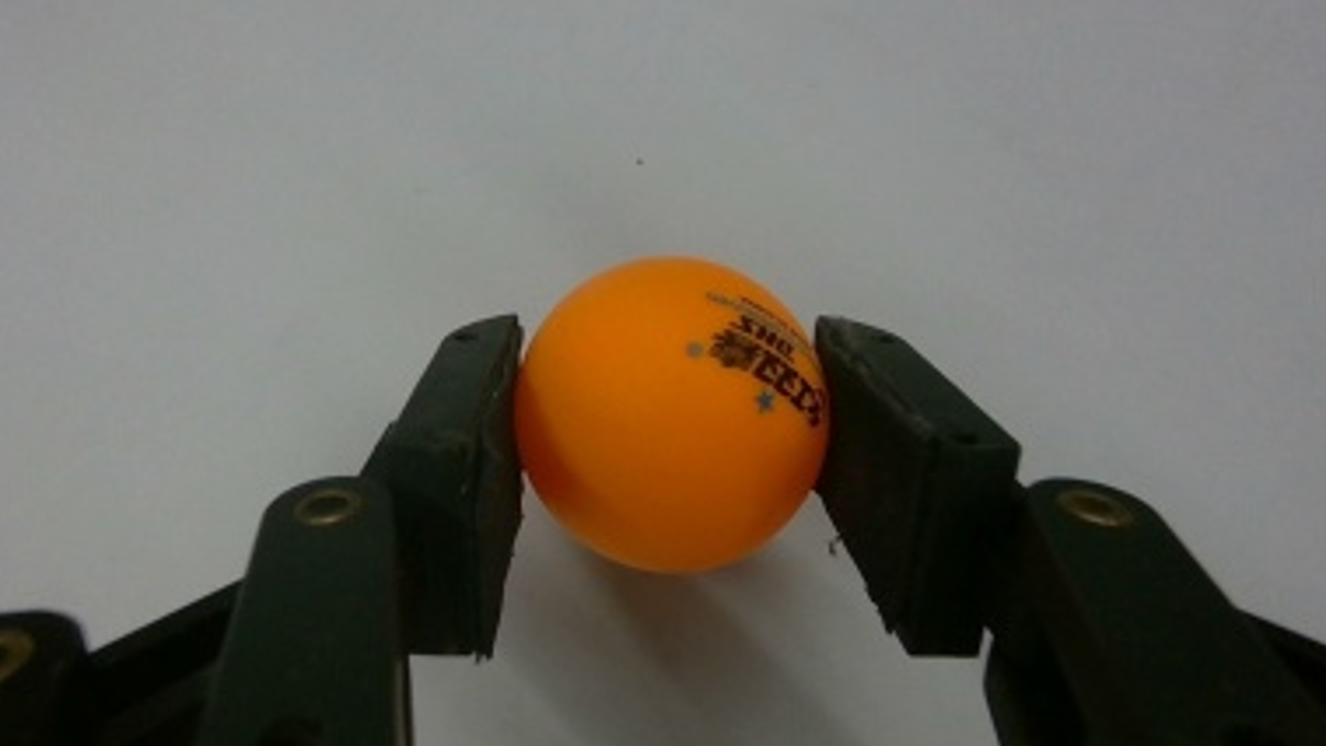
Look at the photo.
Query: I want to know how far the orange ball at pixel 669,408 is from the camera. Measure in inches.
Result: Looking through the camera, the orange ball at pixel 669,408 is about 2.7 inches away.
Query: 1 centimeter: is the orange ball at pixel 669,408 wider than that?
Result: yes
